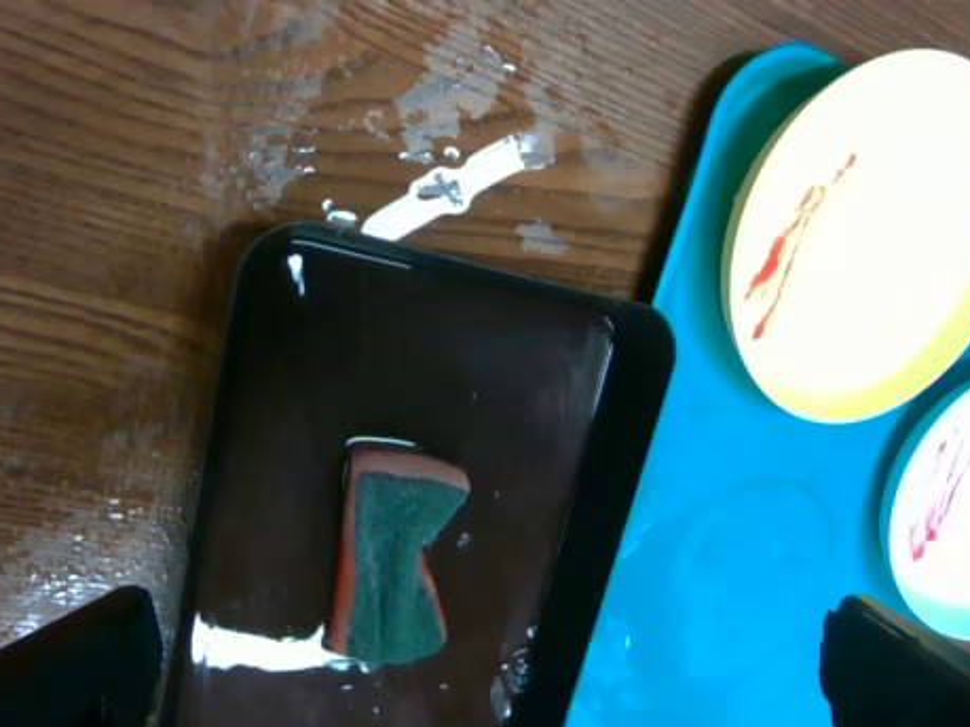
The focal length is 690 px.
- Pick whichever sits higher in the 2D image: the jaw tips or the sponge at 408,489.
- The sponge at 408,489
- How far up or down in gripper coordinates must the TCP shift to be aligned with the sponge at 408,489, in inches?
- Down 3.9 inches
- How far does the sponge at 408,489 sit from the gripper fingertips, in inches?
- 8.0 inches
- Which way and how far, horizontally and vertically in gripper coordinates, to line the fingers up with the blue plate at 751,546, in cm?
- Right 15.3 centimetres and down 19.3 centimetres
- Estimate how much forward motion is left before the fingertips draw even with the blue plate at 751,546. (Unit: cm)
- 25.0 centimetres
